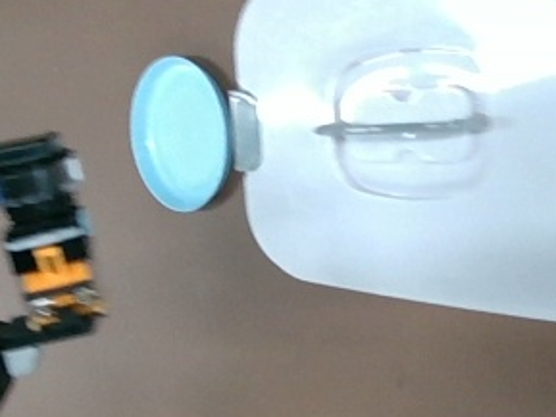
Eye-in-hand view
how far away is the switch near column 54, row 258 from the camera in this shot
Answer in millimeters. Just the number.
337
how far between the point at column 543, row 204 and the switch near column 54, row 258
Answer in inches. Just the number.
10.7
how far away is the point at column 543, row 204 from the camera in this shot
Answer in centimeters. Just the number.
42.8
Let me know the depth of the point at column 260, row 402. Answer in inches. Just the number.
34.3
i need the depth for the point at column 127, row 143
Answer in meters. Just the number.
0.986
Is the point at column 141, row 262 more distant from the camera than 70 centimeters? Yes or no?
yes
